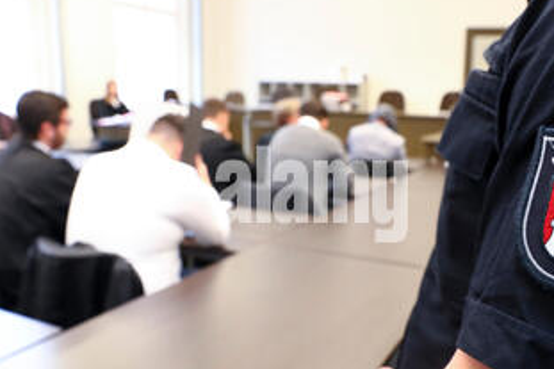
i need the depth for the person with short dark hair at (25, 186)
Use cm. 295.0 centimetres from the camera.
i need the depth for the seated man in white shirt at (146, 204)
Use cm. 261.0 centimetres from the camera.
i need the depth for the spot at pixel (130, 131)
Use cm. 202.1 centimetres from the camera.
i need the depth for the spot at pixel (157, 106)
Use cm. 205.6 centimetres from the camera.
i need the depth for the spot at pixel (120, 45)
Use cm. 199.0 centimetres from the camera.
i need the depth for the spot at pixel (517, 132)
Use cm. 184.6 centimetres from the camera.
